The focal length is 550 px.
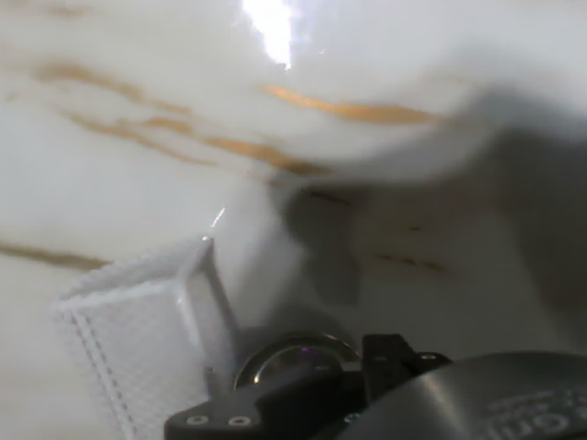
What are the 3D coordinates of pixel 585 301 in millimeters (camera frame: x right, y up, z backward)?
(123, -34, -234)

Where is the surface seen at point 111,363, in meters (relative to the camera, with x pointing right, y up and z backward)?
(-0.079, -0.062, -0.239)

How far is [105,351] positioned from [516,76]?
0.202 metres

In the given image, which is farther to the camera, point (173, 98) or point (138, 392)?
point (138, 392)

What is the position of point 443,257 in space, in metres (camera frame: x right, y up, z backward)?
(0.062, -0.016, -0.230)

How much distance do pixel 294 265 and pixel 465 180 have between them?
7.8 cm

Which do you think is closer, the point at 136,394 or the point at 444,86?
the point at 444,86

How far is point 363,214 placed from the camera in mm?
226

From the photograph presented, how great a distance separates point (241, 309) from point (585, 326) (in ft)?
0.480

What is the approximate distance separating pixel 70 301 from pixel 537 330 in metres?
0.197

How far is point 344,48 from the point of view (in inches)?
8.38

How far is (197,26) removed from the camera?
21.1 cm

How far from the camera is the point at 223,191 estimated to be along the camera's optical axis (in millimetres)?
224

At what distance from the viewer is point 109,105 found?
0.217 metres

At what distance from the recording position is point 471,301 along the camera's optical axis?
23.4cm

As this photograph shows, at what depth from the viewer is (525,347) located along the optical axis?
0.239m

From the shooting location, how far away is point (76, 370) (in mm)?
240

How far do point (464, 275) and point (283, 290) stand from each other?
7.6 cm

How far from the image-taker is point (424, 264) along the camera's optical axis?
0.231m

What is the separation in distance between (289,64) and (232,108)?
0.028 m

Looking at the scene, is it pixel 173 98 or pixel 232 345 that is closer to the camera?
pixel 173 98
